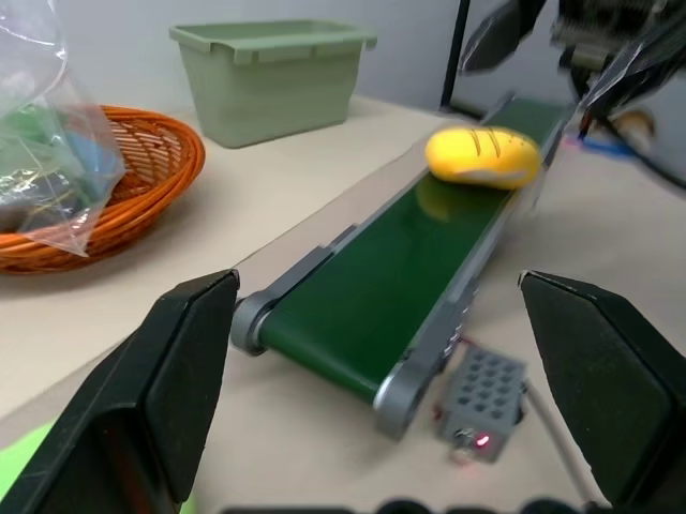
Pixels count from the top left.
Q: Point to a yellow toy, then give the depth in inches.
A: (481,156), 13.8 inches
